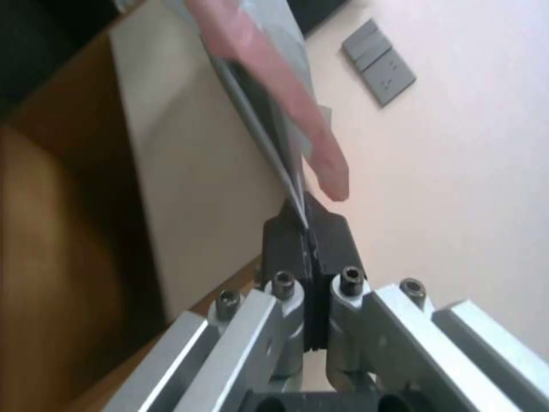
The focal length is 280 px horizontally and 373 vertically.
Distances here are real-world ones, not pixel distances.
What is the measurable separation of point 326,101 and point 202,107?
0.410 metres

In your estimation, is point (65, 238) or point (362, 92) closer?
point (65, 238)

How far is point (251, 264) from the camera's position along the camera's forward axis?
0.261 meters

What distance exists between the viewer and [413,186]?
0.569 meters

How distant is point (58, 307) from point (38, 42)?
39.0cm

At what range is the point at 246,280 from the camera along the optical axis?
257mm

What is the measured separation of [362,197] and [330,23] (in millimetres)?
381

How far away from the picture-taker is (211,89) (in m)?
0.341

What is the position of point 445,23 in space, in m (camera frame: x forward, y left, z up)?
(0.649, -0.406, 0.324)

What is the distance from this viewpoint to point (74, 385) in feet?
1.280

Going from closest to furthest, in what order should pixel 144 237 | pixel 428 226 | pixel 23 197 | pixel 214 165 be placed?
pixel 214 165
pixel 23 197
pixel 428 226
pixel 144 237

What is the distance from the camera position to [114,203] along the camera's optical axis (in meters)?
0.628

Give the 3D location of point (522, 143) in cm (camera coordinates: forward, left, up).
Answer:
(53.5, -48.6, 9.1)

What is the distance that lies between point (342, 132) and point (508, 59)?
0.363 m

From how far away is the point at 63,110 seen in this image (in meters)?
0.488

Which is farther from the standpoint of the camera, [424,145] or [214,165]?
[424,145]

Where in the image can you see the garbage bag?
[269, 97]

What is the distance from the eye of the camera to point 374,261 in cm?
55.2
